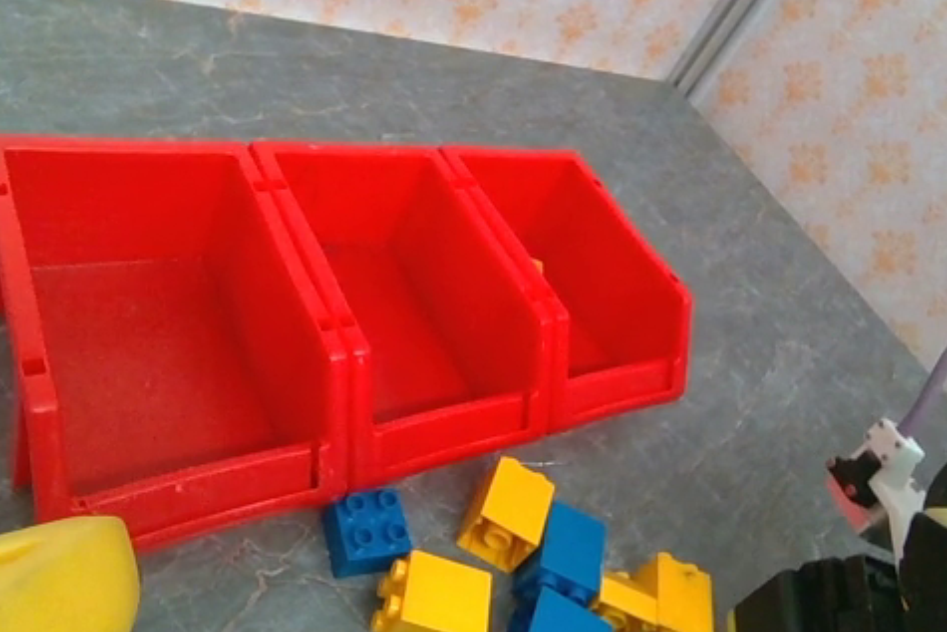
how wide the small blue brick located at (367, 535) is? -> 3.5 cm
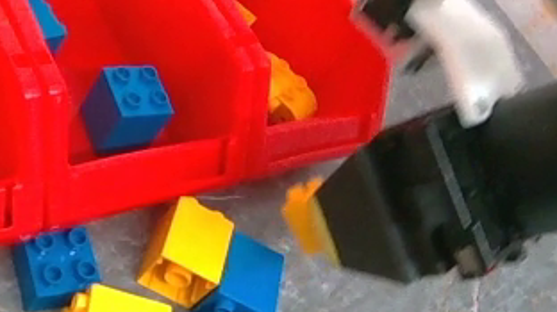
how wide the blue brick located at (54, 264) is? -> 3.5 cm
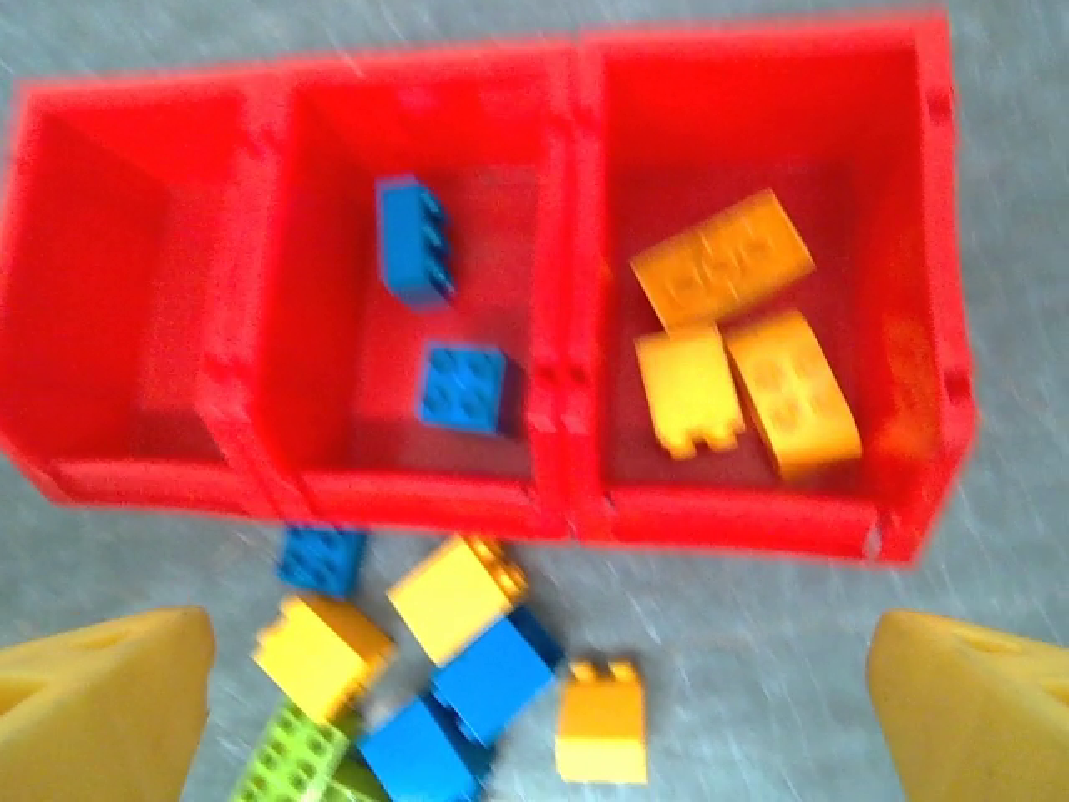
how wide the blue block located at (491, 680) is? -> 2.9 cm
